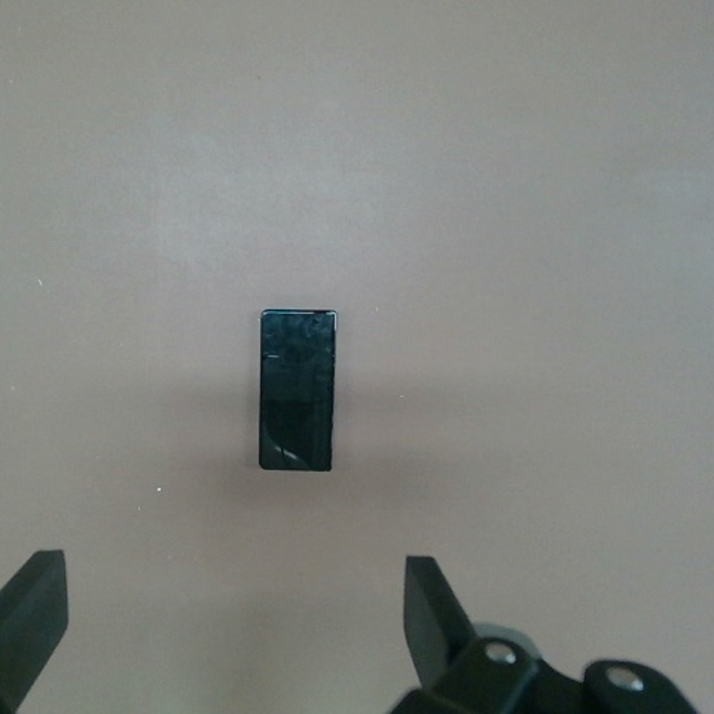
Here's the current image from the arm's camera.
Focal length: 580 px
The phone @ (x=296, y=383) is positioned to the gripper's right.
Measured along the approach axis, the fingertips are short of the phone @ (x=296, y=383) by 392 mm.
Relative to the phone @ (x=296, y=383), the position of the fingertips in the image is lower.
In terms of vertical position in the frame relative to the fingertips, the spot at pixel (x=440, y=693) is further down.
